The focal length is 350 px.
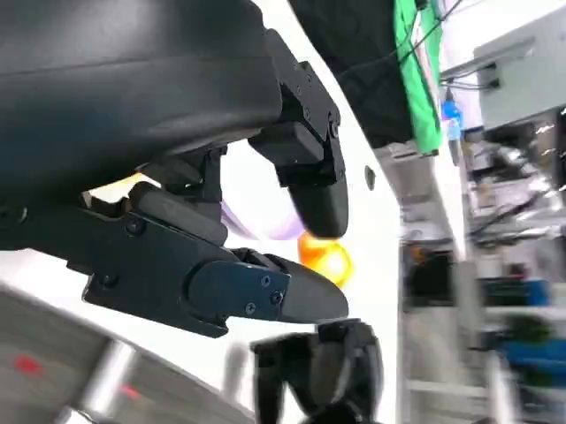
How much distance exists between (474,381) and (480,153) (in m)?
2.64

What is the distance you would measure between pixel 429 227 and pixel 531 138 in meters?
0.79

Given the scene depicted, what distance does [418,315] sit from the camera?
2682 mm

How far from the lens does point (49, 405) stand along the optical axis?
781mm

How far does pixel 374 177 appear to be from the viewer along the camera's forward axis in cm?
72.5

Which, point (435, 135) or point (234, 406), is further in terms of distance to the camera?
point (435, 135)

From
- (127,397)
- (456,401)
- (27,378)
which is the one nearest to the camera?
(27,378)

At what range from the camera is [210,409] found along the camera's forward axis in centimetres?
116.0

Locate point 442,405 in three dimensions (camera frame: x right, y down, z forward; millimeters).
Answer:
(1189, 1480, 2645)

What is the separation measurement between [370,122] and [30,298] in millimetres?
906

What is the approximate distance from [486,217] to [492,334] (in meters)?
2.90

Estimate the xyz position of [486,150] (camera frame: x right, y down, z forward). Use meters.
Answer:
(1.148, -0.364, 1.993)

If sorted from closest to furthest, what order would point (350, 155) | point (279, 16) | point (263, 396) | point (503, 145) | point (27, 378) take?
1. point (263, 396)
2. point (279, 16)
3. point (350, 155)
4. point (27, 378)
5. point (503, 145)

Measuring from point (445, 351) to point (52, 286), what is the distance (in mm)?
3574

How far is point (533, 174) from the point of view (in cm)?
184.7

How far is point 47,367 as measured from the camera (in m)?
0.79

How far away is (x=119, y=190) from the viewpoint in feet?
0.79

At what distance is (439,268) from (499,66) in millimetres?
1226

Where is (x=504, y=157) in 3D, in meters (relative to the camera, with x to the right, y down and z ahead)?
(1.159, -0.300, 1.847)

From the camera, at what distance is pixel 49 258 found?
195 mm

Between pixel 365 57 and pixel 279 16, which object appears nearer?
pixel 279 16

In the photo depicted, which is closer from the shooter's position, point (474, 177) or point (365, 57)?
point (365, 57)

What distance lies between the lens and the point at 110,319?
218 millimetres
